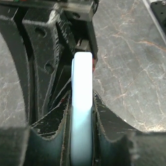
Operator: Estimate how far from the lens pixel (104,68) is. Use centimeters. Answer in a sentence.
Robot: Measured from the camera, pixel (104,68) is 43.0 centimeters away.
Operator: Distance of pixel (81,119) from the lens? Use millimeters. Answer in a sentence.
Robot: In this image, the depth of pixel (81,119) is roughly 103 millimeters.
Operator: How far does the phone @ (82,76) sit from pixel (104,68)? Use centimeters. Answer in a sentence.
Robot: The segment joining pixel (104,68) and the phone @ (82,76) has a length of 32.3 centimeters.
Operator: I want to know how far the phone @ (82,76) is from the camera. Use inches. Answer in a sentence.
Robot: Measured from the camera, the phone @ (82,76) is 4.4 inches away.
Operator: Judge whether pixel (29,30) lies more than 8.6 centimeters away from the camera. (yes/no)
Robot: Yes
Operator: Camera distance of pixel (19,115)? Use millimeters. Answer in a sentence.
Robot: The estimated depth of pixel (19,115) from the camera is 391 millimeters.
